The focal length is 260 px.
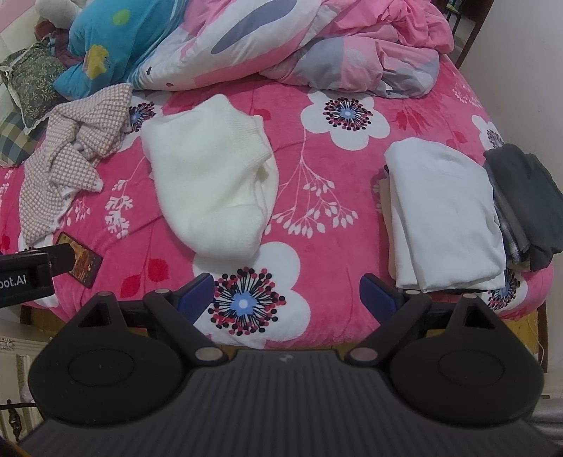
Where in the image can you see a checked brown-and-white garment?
(70, 151)

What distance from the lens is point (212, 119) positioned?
1.556ft

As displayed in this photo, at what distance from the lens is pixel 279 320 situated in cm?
42.8

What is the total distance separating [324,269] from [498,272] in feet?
1.158

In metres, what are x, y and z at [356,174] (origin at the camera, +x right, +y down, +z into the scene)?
(0.161, -0.116, 0.579)

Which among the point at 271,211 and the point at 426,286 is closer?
the point at 426,286

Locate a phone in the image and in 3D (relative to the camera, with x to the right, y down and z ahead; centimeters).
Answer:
(83, 262), at (-42.9, 7.9, 43.1)

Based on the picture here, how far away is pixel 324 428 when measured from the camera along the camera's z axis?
0.122 ft

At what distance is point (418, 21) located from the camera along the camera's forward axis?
718mm

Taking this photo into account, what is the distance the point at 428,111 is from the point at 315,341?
2.577ft

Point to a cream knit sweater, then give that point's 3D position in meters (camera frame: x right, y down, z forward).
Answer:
(211, 186), at (-0.126, -0.065, 0.429)

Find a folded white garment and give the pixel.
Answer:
(447, 211)

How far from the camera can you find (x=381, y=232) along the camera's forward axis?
0.512 metres

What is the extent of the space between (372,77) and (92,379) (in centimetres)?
77.8

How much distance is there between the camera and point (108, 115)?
51.2cm

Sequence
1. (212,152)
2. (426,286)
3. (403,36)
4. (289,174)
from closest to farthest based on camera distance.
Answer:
1. (426,286)
2. (212,152)
3. (289,174)
4. (403,36)

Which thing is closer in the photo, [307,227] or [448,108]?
[307,227]

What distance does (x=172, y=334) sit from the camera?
66mm

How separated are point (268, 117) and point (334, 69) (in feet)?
0.728

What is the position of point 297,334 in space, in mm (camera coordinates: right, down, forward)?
(19, 186, 422)

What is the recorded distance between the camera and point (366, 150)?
0.614m
